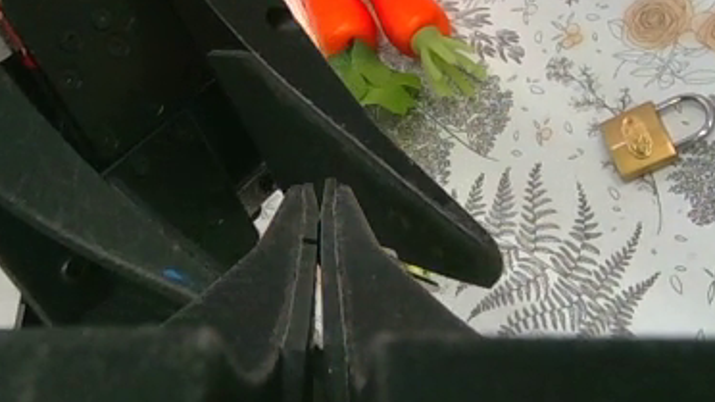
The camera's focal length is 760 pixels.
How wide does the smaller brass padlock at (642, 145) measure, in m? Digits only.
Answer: 0.04
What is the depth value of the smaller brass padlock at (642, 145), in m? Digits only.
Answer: 0.41
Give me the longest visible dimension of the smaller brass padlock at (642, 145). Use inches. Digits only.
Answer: 2
